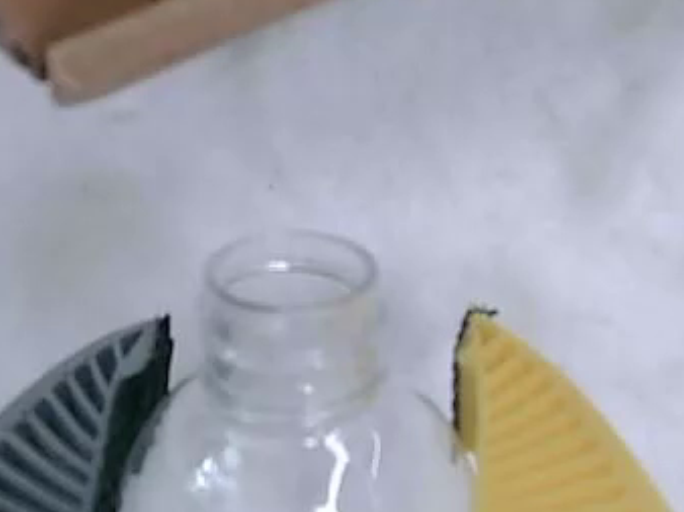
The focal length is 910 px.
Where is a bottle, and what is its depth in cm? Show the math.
Pixel: (294, 502)
Edges: (136, 455), (470, 469)
Size in pixels = sqrt((470 - 136)**2 + (469 - 455)**2) = 334 px
Real size ~ 3.7 cm
Depth = focal length * real size / size in pixels = 910 * 3.7 / 334 = 10.1 cm
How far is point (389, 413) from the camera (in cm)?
10.2
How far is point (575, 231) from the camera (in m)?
0.131
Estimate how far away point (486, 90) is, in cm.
12.9
